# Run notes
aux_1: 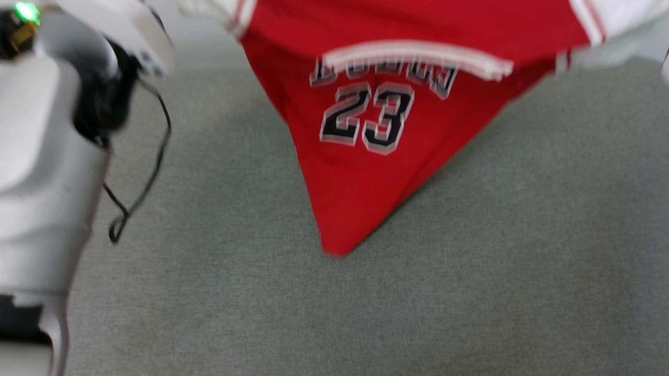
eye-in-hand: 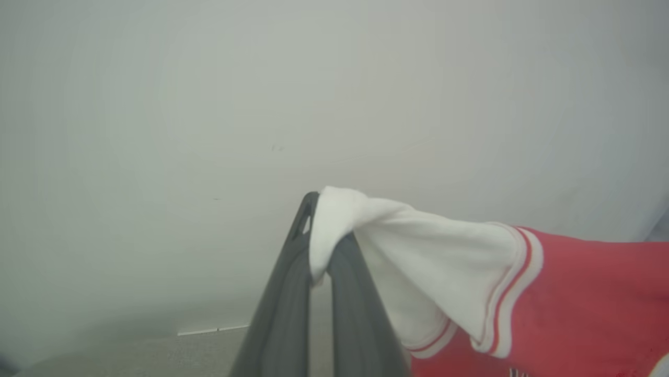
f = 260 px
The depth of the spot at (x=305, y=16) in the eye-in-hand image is 35.7 cm.
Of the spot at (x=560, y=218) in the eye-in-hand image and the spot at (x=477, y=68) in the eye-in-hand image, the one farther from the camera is the spot at (x=560, y=218) in the eye-in-hand image.
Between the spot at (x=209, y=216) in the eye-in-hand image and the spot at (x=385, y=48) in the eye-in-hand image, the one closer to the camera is the spot at (x=385, y=48) in the eye-in-hand image.
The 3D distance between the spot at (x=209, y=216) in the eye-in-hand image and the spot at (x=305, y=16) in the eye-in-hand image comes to 36.5 cm.
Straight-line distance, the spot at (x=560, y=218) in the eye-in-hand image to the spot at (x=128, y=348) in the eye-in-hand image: 90.8 cm.
